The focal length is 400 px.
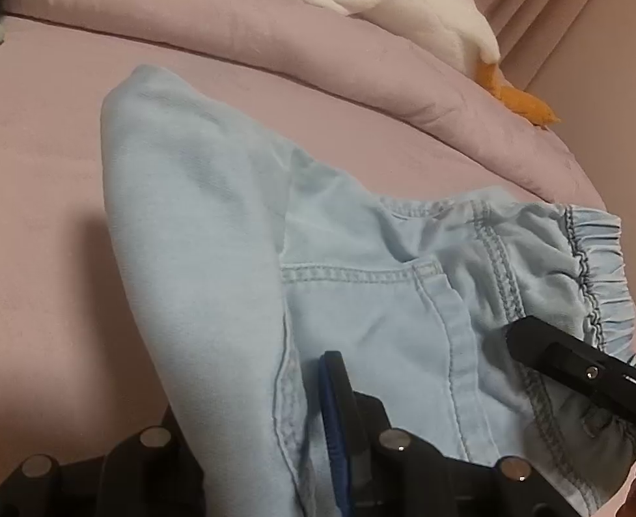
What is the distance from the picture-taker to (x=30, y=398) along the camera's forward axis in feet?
0.431

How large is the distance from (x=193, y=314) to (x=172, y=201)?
0.039 metres

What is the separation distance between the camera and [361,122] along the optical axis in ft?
1.483

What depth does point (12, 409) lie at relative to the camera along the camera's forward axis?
0.405ft

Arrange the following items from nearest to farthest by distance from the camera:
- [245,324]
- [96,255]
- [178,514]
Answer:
[178,514], [245,324], [96,255]

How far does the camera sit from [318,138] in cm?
37.8

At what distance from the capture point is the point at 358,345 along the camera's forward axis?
0.160m

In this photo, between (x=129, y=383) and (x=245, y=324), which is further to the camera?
(x=129, y=383)

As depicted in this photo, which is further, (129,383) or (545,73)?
(545,73)

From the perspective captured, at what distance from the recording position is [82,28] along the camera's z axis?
30.9cm

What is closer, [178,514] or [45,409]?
[178,514]

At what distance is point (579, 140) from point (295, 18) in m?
1.263

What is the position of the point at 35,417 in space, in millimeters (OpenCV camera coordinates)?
(-118, 68, 128)

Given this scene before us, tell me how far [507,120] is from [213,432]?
0.714 meters

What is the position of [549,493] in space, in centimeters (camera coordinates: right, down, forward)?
(4.9, 4.7, 6.1)

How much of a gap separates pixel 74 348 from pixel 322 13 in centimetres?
47.4

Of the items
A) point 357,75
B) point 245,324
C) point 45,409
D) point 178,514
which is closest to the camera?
point 178,514

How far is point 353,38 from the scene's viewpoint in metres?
0.451

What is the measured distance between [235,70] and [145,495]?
1.356 ft

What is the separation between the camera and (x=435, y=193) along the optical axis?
0.435 m

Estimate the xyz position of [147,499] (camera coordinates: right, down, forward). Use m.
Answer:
(-0.031, 0.046, 0.060)

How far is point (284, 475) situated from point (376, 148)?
1.278ft

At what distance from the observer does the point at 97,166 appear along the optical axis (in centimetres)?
22.6
